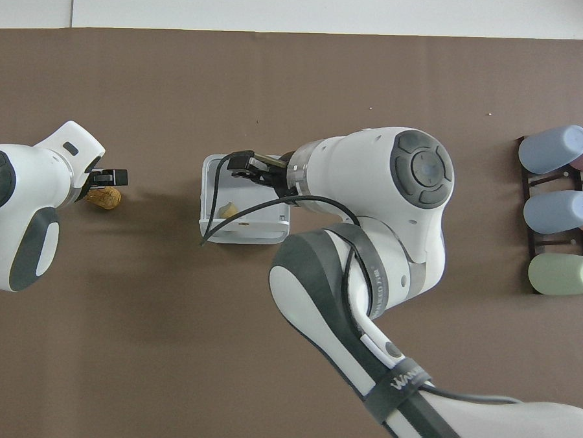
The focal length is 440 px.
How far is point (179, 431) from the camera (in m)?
0.819
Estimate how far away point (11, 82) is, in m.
0.912
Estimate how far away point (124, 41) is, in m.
0.926
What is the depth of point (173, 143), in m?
0.894
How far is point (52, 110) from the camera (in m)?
0.898
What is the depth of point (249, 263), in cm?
86.2
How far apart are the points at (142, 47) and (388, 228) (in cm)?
71.2
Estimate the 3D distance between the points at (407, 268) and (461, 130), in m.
0.600
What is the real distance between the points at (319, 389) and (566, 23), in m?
0.907
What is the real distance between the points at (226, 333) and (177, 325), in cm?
9.5
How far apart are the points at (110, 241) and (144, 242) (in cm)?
6.5
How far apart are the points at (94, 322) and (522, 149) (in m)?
0.894
